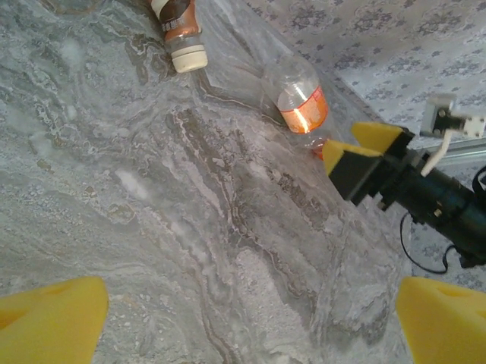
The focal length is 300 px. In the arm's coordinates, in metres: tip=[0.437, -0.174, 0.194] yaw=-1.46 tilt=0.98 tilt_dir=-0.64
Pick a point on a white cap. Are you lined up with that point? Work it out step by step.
White cap: at (190, 58)
Going straight down, the gripper lands at: (80, 265)
Error right in the image ≈ 0.062 m
Error up in the image ≈ 0.180 m
Image right, in the arm's axes = (cos(yaw), sin(yaw)) = (cos(-1.46), sin(-1.46)) = (0.111, -0.994)
Image up, in the arm's axes = (-sin(yaw), cos(yaw)) = (0.994, 0.111)
Move = error right * image right + error up * image up = 0.062 * (0.111, -0.994) + 0.180 * (0.994, 0.111) = (0.186, -0.042) m
Target = tip + move = (0.437, -0.174) + (0.186, -0.042) = (0.623, -0.216) m
Distance to move = sqrt(0.186^2 + (-0.042)^2) = 0.191 m
Lined up (within 0.02 m)? 0.191 >= 0.02, so no
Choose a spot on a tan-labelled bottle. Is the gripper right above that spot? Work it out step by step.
Tan-labelled bottle: at (176, 14)
Going straight down, the gripper lands at: (80, 265)
Error right in the image ≈ 0.041 m
Error up in the image ≈ 0.210 m
Image right, in the arm's axes = (cos(yaw), sin(yaw)) = (cos(-1.46), sin(-1.46)) = (0.111, -0.994)
Image up, in the arm's axes = (-sin(yaw), cos(yaw)) = (0.994, 0.111)
Move = error right * image right + error up * image up = 0.041 * (0.111, -0.994) + 0.210 * (0.994, 0.111) = (0.213, -0.017) m
Target = tip + move = (0.437, -0.174) + (0.213, -0.017) = (0.650, -0.191) m
Distance to move = sqrt(0.213^2 + (-0.017)^2) = 0.214 m
Lined up (within 0.02 m)? 0.214 >= 0.02, so no
